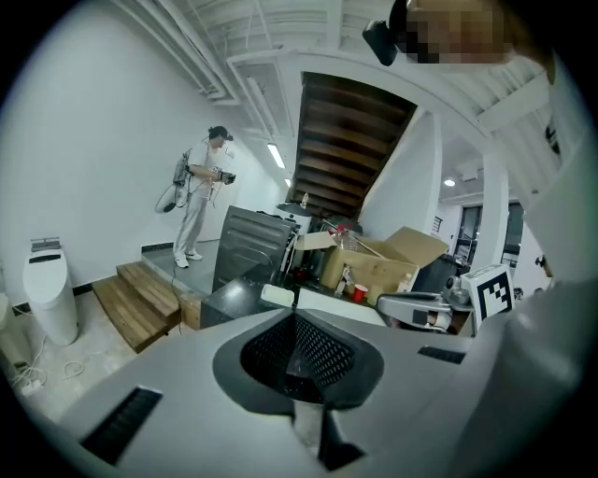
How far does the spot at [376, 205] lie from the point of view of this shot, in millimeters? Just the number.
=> 2072
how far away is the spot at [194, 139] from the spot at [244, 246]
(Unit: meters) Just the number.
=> 1.878
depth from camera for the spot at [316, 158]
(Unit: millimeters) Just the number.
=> 2060
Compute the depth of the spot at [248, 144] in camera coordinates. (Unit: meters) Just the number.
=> 2.734
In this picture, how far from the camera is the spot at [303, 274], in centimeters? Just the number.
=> 140.0
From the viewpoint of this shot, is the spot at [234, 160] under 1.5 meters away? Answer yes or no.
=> no
